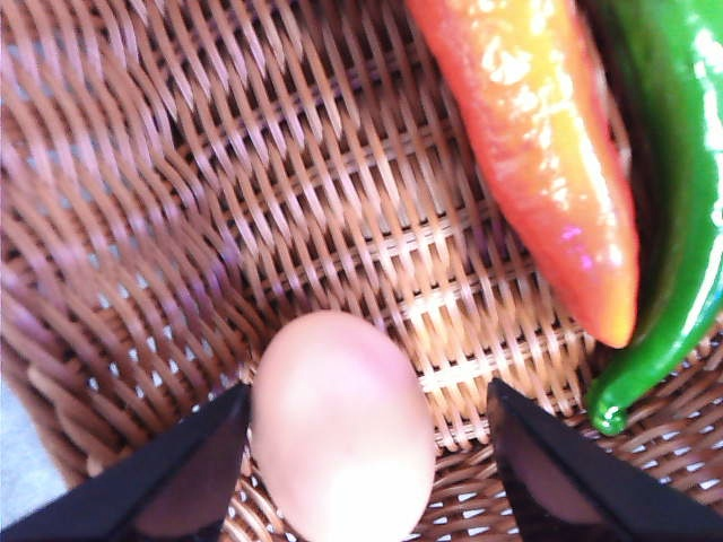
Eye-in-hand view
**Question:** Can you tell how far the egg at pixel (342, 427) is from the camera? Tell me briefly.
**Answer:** Around 110 millimetres.

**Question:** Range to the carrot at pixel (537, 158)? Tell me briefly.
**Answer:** It's roughly 110 millimetres from the lens.

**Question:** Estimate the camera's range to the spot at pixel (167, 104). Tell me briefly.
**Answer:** 132 millimetres or so.

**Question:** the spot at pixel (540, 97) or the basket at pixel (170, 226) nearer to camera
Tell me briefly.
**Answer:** Looks like the spot at pixel (540, 97).

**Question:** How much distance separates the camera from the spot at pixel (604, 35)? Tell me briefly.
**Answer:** It's 115 millimetres away.

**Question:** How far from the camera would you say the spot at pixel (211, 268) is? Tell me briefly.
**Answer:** Somewhere near 135 millimetres.

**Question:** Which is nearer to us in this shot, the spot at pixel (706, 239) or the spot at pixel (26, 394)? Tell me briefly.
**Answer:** The spot at pixel (26, 394), I think.

